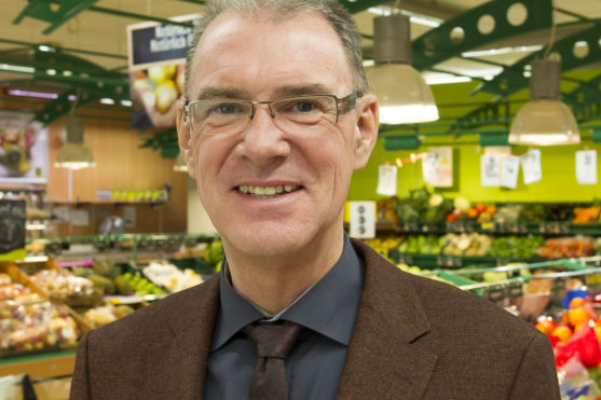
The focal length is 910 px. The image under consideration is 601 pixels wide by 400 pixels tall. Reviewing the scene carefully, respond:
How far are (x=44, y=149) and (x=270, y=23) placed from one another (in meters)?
15.2

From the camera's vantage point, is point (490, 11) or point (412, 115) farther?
point (490, 11)

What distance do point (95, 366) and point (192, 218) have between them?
50.3ft

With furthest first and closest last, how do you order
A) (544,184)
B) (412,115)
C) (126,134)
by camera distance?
(126,134) > (544,184) > (412,115)

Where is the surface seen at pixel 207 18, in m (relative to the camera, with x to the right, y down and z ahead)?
(-0.12, -0.24, 1.25)

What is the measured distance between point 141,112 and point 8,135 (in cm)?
993

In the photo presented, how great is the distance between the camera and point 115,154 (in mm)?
17357

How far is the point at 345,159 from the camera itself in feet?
3.99

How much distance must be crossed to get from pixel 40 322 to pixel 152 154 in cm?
1147

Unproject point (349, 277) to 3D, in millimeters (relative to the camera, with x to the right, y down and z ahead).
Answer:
(69, 110, 1287)

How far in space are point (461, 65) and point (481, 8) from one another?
7245 millimetres

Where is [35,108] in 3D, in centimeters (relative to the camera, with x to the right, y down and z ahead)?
(-441, -151, 1563)

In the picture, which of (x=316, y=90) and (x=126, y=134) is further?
(x=126, y=134)

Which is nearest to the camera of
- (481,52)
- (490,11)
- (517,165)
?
(490,11)

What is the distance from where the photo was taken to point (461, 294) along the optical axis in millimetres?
1256

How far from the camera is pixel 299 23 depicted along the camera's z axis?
1.17 meters

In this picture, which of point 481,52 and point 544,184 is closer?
point 481,52

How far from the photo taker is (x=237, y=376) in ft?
4.13

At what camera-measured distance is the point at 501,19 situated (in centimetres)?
629

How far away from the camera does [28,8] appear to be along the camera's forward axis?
3827 mm

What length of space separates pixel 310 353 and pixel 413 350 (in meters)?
0.15

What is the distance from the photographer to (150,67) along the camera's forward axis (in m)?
5.66

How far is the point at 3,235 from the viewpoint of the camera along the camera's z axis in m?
7.22
